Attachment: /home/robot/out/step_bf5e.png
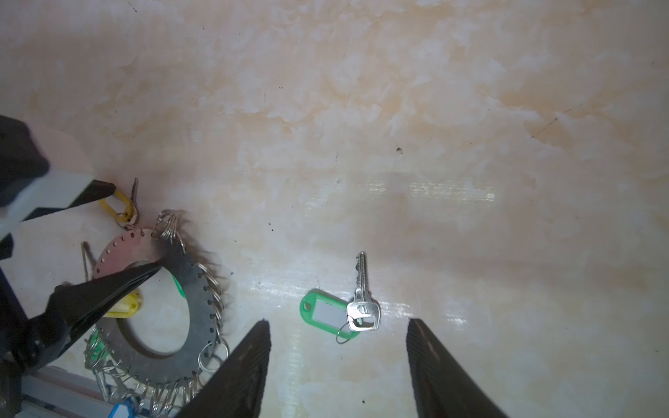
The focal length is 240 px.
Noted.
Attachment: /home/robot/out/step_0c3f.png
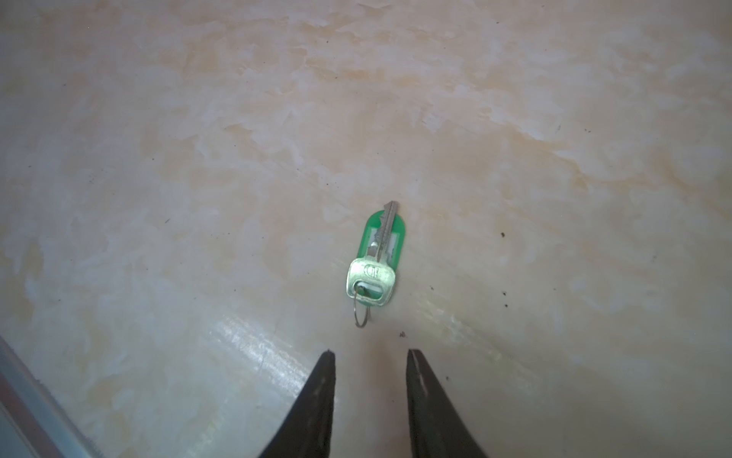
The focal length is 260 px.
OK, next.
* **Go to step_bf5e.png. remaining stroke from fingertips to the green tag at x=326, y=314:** 6.1 cm
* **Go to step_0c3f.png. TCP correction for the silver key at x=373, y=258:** right: 0.4 cm / up: 0.9 cm
